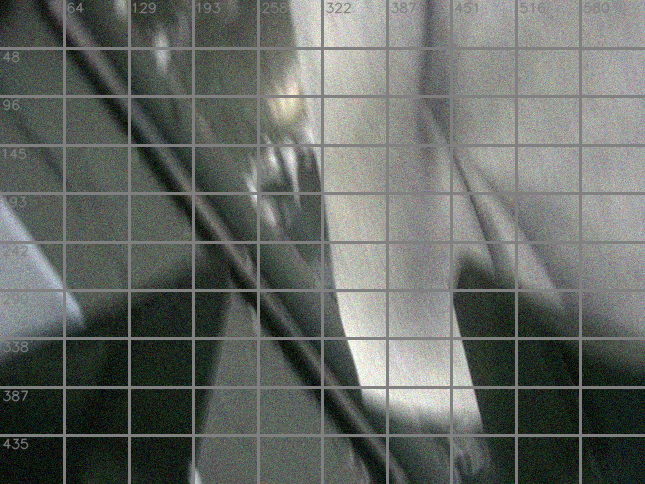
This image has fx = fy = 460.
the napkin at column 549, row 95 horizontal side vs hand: right
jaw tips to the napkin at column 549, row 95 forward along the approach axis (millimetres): 51
